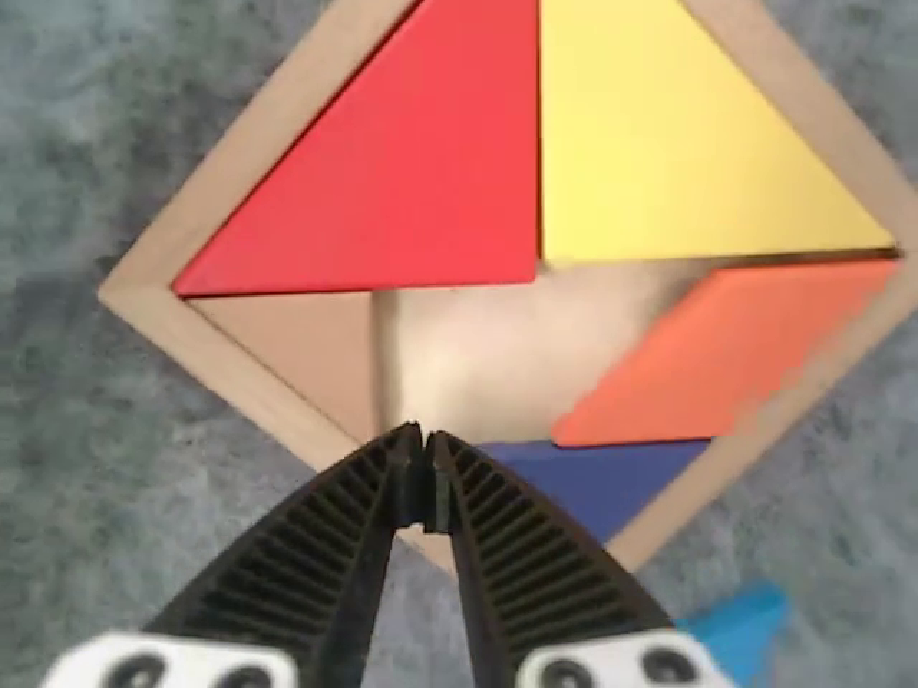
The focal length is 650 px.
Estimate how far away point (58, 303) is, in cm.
14.2
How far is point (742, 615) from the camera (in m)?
0.15
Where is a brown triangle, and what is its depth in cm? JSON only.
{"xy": [309, 351], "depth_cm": 13.7}
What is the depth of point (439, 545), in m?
0.15
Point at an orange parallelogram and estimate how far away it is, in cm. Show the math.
Position in the image: (732, 351)
Edge pixels: (680, 301), (766, 397)
Apparent size = √((766 − 680)² + (397 − 301)²) = 129 px
Real size ≈ 2.8 cm
Distance from the camera = focal length × real size / apparent size = 650 × 2.8 / 129 = 14.1 cm
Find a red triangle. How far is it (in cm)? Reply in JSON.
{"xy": [418, 172], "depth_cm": 12.5}
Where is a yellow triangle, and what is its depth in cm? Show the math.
Position in the image: (674, 144)
Edge pixels: (715, 41), (717, 256)
Apparent size = √((717 − 715)² + (256 − 41)²) = 215 px
Real size ≈ 4.1 cm
Distance from the camera = focal length × real size / apparent size = 650 × 4.1 / 215 = 12.4 cm
